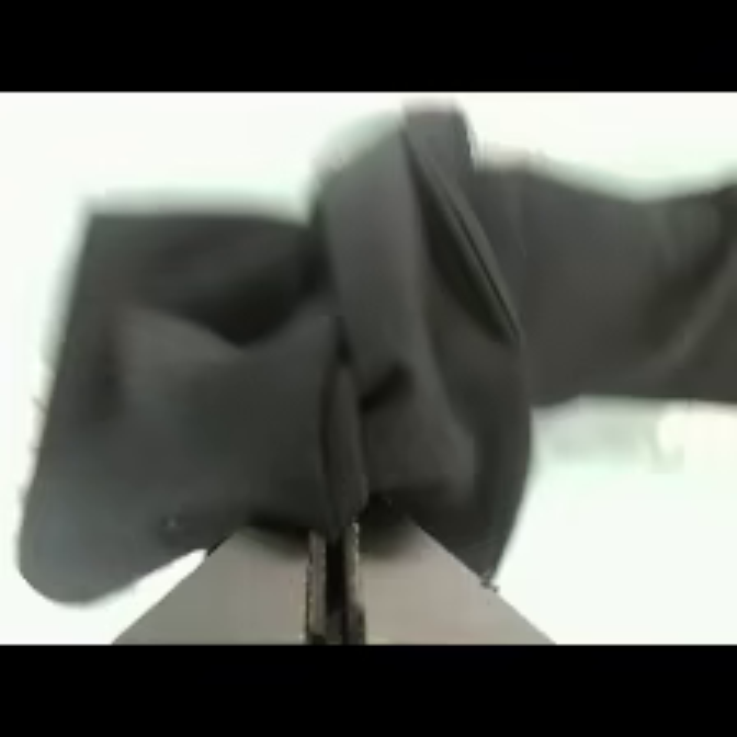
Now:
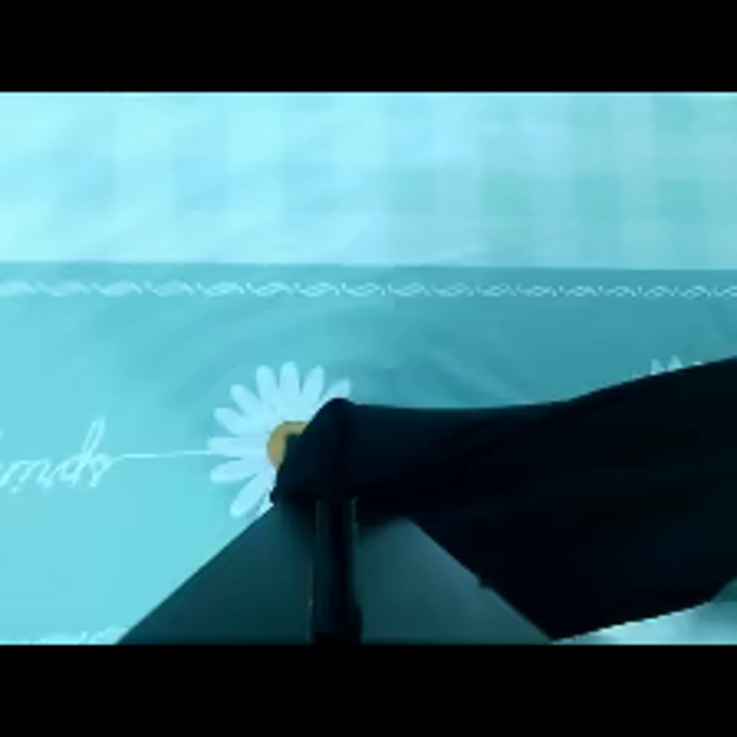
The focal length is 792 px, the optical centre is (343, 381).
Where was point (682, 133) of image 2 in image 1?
out of view
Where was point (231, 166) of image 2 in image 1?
out of view
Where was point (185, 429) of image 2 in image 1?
out of view
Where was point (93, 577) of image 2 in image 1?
out of view
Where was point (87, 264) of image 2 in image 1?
out of view
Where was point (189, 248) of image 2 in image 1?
out of view
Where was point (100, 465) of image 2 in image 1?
out of view
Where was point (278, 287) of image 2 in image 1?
out of view
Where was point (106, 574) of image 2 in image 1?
out of view
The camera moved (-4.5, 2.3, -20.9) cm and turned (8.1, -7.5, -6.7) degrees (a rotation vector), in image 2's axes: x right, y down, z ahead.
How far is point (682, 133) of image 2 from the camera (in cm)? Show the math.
Match in image 1: out of view, so can't triangulate
Depth ≈ 64.0 cm
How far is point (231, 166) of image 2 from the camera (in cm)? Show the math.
Match in image 1: out of view, so can't triangulate
Depth ≈ 56.3 cm
